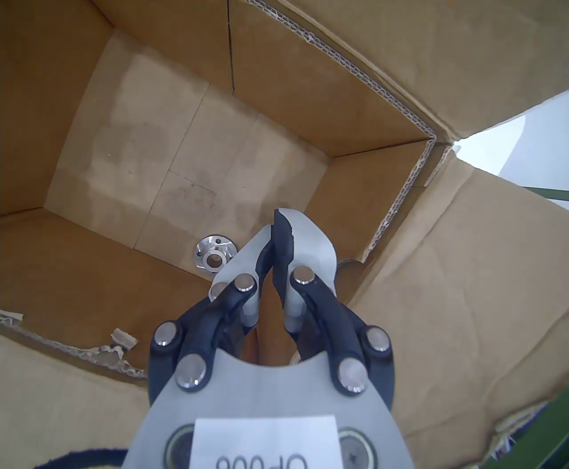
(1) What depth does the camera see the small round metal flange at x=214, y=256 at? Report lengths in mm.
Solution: 269 mm, roughly.
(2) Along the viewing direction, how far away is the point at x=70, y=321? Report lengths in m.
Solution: Close to 0.15 m.
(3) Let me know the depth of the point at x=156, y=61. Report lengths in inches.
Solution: Its depth is about 9 in.
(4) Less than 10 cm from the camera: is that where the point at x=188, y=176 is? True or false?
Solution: False
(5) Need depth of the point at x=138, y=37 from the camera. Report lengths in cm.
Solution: Its depth is about 21 cm.
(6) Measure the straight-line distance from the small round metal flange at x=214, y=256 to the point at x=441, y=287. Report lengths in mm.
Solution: Somewhere around 229 mm.
